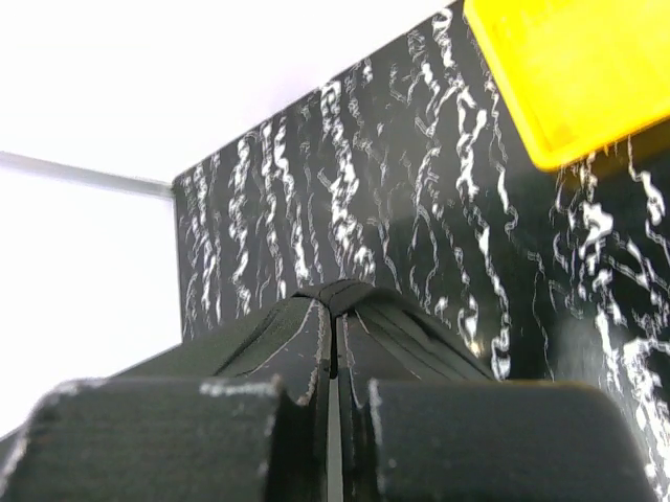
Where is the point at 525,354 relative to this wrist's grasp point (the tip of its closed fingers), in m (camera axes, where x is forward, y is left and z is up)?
(0.333, -0.222, -0.097)

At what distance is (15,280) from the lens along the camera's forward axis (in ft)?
2.476

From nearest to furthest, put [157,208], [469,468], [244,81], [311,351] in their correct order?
[469,468] < [311,351] < [244,81] < [157,208]

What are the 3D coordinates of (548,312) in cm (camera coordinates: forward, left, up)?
(47.1, -24.1, -6.6)

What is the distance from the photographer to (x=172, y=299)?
38.36 inches

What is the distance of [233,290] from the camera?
83.0 centimetres

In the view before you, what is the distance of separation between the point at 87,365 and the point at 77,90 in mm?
523

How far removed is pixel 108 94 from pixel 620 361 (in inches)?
31.70

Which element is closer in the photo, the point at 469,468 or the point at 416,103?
the point at 469,468

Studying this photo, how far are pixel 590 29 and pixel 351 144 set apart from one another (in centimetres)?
34.8

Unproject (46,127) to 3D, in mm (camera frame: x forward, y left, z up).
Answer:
(718, 518, 228)

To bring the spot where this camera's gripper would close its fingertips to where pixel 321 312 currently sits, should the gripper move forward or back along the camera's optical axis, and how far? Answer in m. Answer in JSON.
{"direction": "back", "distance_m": 0.020}

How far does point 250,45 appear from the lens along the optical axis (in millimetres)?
608

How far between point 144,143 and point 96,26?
0.321 meters

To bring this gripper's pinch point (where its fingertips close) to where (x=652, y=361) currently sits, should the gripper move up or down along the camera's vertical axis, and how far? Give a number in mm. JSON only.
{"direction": "down", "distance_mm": 87}

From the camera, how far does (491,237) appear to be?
20.40 inches

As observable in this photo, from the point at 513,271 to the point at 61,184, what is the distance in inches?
34.94

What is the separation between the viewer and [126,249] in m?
0.928

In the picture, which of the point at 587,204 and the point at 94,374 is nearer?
the point at 587,204

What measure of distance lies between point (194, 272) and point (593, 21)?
83.0cm

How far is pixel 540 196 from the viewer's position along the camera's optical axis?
19.11 inches

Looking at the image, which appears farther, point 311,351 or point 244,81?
point 244,81

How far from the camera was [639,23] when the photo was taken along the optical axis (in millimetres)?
433

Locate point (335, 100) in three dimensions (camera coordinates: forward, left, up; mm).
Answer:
(701, 6, 265)

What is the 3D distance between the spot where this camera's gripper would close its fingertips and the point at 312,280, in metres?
0.553

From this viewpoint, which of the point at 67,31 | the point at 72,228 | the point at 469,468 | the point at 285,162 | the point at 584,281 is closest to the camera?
the point at 469,468

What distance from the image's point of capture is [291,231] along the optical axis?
74.1cm
